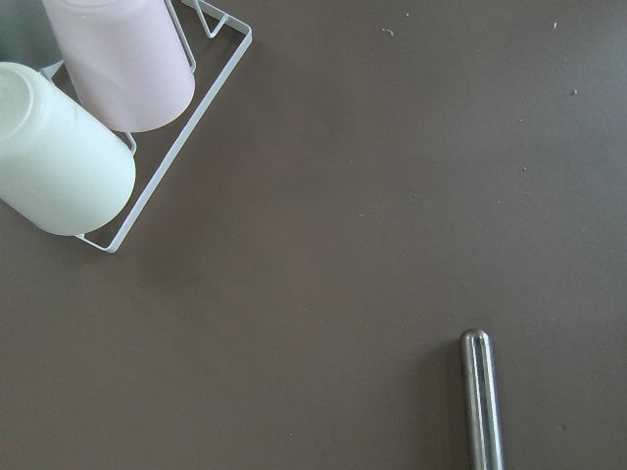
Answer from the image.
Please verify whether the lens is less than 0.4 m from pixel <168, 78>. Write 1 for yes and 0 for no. 1
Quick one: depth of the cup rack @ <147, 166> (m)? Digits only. 0.383
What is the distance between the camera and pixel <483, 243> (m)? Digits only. 0.394
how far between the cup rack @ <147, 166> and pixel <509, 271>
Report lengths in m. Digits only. 0.320
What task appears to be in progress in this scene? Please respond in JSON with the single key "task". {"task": "placing cups on a rack or removing them from it"}
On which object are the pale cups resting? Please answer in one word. Rack
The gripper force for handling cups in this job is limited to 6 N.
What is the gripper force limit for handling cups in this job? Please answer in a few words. 6 N
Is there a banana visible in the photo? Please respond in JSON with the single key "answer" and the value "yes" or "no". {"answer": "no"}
